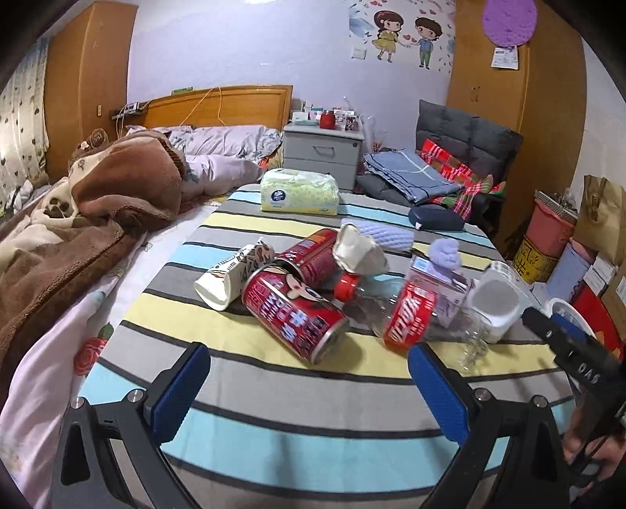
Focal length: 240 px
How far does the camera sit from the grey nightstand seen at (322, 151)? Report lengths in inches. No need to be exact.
42 in
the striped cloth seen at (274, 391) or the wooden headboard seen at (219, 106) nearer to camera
The striped cloth
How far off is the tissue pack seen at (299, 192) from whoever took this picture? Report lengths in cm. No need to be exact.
38 cm
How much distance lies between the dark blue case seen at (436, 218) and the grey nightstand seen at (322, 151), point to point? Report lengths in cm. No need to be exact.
83 cm
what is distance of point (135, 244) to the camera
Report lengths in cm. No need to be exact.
44 cm
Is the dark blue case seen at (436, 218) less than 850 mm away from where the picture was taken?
Yes
